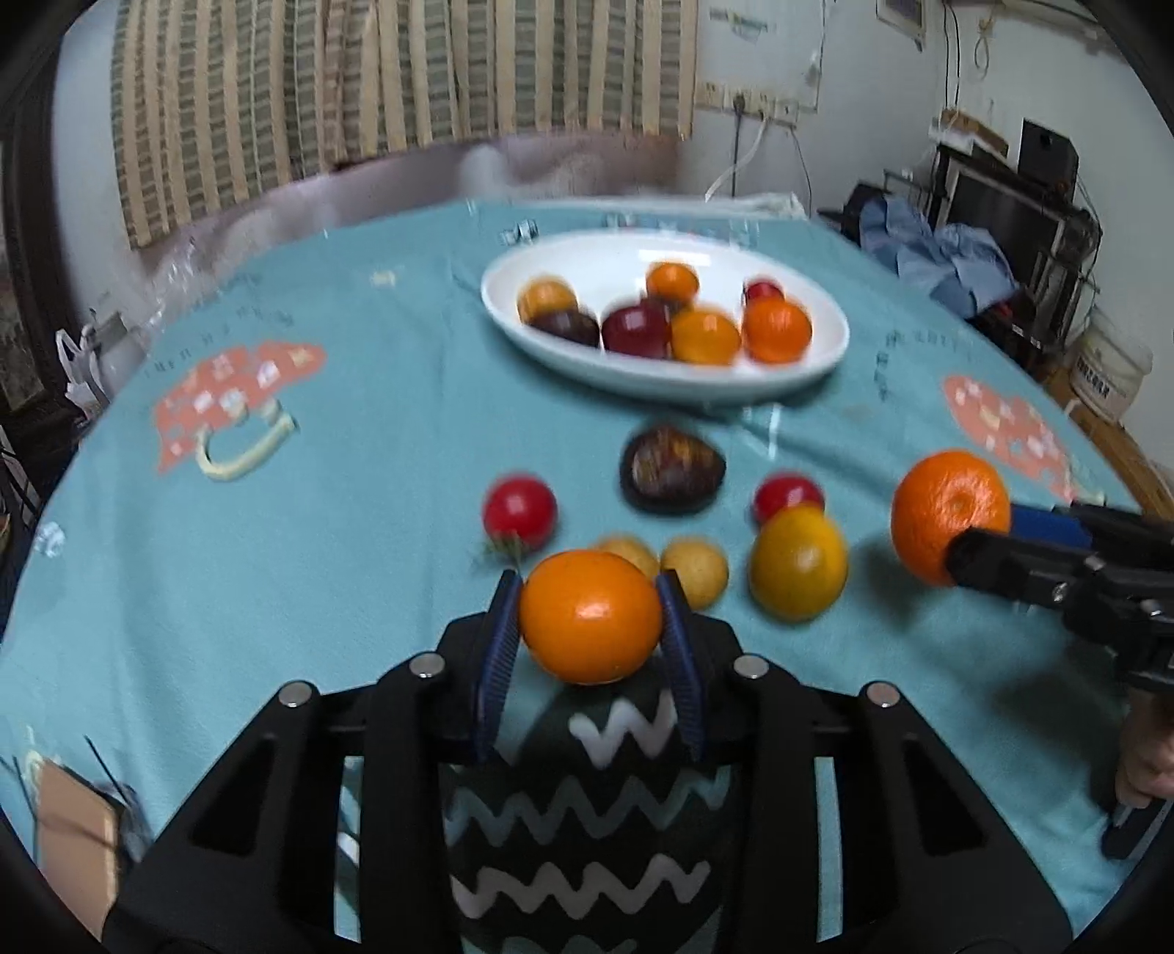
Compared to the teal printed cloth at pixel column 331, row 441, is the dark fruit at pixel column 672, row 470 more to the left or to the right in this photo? Right
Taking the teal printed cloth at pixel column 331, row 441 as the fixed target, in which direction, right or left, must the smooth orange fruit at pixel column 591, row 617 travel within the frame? Left
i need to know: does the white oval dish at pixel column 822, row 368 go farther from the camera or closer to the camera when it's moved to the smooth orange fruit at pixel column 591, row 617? Closer
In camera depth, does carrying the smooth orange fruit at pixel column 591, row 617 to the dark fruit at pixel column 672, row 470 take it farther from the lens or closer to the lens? Farther
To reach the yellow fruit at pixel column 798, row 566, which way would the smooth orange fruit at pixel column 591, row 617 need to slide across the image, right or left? Right
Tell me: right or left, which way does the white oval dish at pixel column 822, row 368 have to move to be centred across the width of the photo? Left
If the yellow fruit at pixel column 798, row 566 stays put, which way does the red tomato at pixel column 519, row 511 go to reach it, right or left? Right
